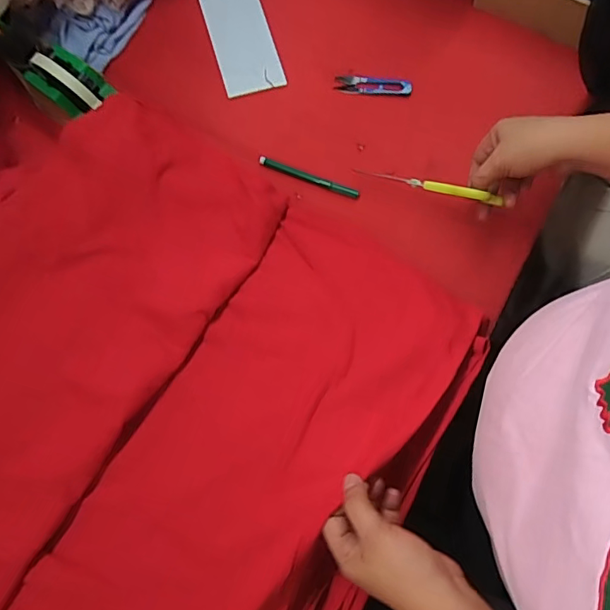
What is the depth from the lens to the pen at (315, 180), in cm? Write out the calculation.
Opposite edges: (258, 160), (359, 196)
True size across the view: about 13.8 cm
Size in the image = sqrt((359 - 258)^2 + (196 - 160)^2) = 107 px
Focal length: about 480 px
Distance from the camera = focal length * true size / size in the image = 480 * 13.8 / 107 = 61.9 cm
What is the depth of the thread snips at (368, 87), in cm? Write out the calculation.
Opposite edges: (334, 83), (412, 89)
True size across the view: about 10.6 cm
Size in the image = sqrt((412 - 334)^2 + (89 - 83)^2) = 78 px
Distance from the camera = focal length * true size / size in the image = 480 * 10.6 / 78 = 65.2 cm
